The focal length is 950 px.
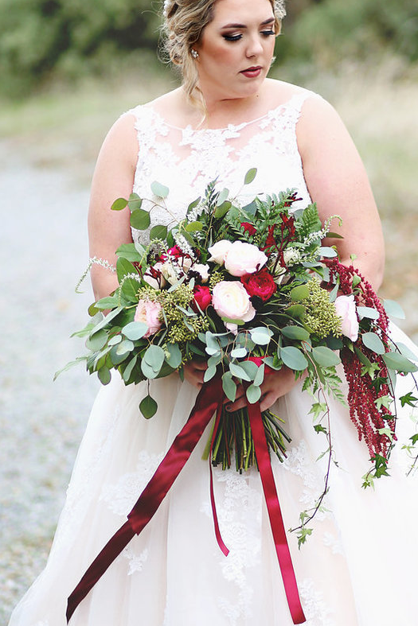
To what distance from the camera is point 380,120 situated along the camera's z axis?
1149cm

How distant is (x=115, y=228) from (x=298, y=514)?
0.92 meters

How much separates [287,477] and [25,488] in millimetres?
3020

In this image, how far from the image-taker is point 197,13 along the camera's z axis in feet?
8.31

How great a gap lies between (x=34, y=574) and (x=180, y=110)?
2.40 m

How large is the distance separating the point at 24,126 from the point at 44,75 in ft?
12.0

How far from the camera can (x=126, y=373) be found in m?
2.25

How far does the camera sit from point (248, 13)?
251cm

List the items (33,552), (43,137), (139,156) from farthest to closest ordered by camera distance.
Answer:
(43,137)
(33,552)
(139,156)

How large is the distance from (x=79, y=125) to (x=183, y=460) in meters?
13.7

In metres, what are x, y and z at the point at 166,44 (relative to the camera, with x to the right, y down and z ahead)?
(-0.12, -0.78, 2.74)

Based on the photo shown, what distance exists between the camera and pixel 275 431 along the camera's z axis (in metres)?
2.44

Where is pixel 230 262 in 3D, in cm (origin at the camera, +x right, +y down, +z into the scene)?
(5, -12, 217)

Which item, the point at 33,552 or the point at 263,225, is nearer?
the point at 263,225

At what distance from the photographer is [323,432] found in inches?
95.4

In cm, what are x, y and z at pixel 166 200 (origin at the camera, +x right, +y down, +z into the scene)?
(-11, -30, 254)

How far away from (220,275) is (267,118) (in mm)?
587

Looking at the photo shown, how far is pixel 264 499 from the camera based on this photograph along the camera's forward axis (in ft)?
7.71

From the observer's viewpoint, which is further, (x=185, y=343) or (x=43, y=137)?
(x=43, y=137)

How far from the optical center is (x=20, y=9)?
65.7 feet

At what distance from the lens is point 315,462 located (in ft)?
7.94

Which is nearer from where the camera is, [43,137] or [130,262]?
[130,262]

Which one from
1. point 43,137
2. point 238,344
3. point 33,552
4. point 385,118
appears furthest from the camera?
point 43,137
